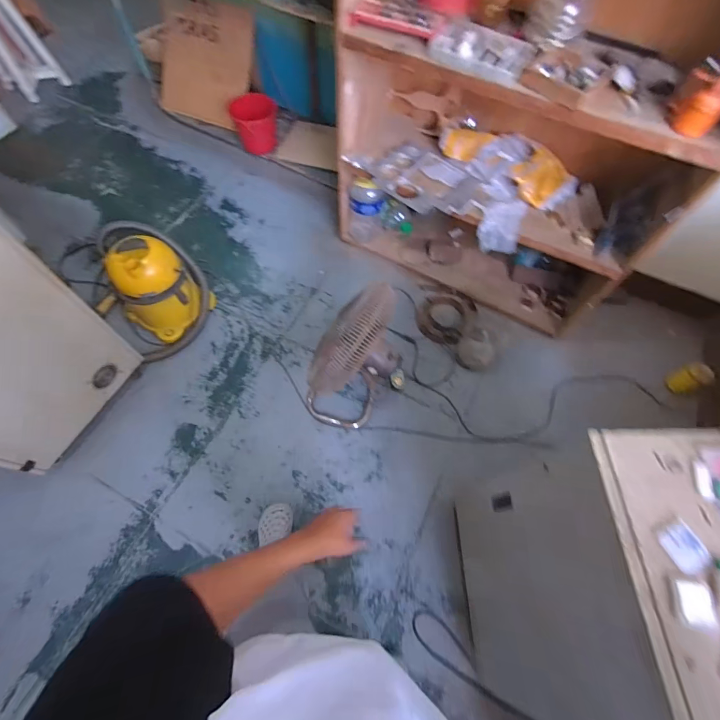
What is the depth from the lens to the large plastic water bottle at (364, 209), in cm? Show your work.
Edges: (364, 176), (364, 242)
Physical span across the view ≈ 33.0 cm
Span in pixels = 242 − 176 = 66 px
Focal length ≈ 370 px
Depth = focal length × physical span ÷ span in pixels = 370 × 33.0 ÷ 66 = 185.0 cm
